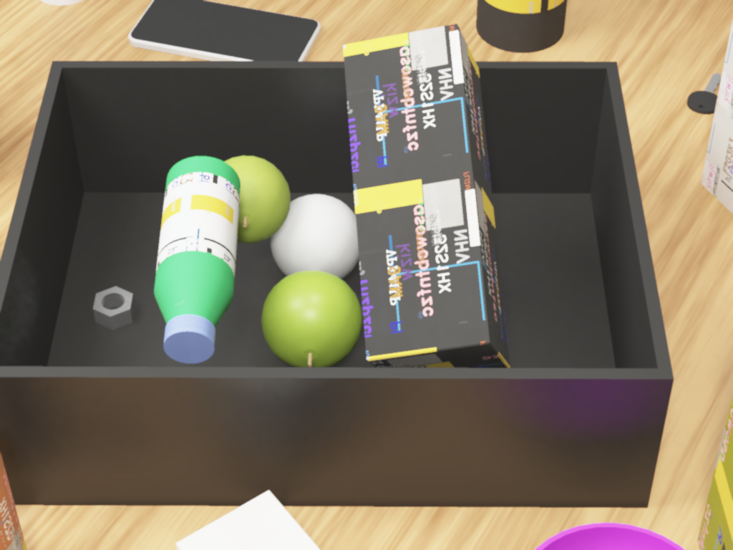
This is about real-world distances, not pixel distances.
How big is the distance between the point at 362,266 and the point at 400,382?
79mm

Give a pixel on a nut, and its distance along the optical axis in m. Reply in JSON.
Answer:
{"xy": [113, 301], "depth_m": 1.069}

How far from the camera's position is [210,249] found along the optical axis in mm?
930

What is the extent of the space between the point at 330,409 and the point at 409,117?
0.605 ft

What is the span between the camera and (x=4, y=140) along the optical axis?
3.968ft

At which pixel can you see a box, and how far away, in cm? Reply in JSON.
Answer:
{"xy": [424, 203], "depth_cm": 90.7}

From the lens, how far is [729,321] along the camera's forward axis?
1063 millimetres

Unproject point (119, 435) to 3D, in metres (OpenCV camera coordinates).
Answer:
(-0.146, 0.095, 0.904)

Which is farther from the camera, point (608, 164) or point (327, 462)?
point (608, 164)

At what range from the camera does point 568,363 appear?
103.2 cm

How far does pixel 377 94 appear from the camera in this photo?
0.936 meters

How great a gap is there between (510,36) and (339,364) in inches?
15.13

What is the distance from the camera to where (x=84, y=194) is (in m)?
1.158

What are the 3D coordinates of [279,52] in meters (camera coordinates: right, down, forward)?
(-0.073, -0.186, 1.277)

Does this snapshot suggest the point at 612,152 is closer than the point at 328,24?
Yes

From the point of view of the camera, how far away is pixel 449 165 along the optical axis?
91.0 cm

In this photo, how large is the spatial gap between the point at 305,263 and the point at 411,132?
0.526ft

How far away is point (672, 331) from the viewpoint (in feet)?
3.466

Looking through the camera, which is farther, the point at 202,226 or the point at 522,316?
the point at 522,316
